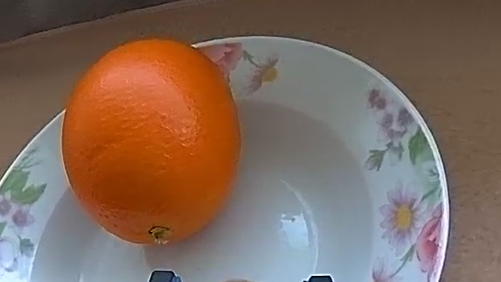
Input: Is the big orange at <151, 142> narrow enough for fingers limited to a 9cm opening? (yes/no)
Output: Yes
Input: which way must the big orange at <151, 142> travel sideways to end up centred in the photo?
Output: right
